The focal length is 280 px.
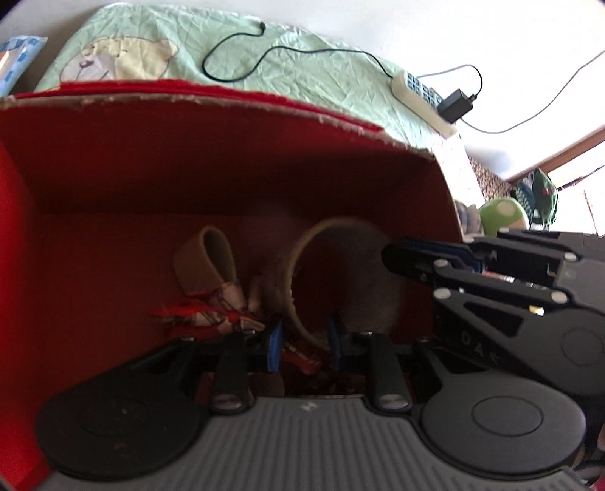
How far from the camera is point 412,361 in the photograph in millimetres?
87

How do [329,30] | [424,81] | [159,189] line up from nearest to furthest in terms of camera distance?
1. [159,189]
2. [329,30]
3. [424,81]

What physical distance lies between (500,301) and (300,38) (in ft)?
1.665

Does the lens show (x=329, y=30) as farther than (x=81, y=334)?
Yes

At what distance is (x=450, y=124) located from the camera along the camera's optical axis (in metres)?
0.476

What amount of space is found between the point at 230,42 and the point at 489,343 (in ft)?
1.473

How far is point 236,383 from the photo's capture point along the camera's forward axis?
0.067m

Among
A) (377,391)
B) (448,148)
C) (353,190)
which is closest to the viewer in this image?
(377,391)

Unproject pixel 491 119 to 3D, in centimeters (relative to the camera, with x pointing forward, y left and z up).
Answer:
(72.3, -59.8, 44.0)

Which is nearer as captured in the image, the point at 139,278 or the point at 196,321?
the point at 196,321

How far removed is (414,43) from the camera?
458 millimetres

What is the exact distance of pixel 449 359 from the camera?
0.258 ft

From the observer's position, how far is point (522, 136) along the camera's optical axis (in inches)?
31.69

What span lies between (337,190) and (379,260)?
76mm

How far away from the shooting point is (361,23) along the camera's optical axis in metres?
0.410

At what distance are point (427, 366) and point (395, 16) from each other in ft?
1.985

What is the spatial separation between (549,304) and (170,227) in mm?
246

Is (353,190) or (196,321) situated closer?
(196,321)

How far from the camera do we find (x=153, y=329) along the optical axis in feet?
0.578

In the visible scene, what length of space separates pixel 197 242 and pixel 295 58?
0.359 m

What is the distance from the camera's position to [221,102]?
0.115 meters

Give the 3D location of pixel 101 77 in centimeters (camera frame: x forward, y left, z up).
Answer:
(20.7, 24.2, 20.0)

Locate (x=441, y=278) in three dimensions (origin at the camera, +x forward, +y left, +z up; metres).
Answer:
(0.115, -0.057, -0.012)
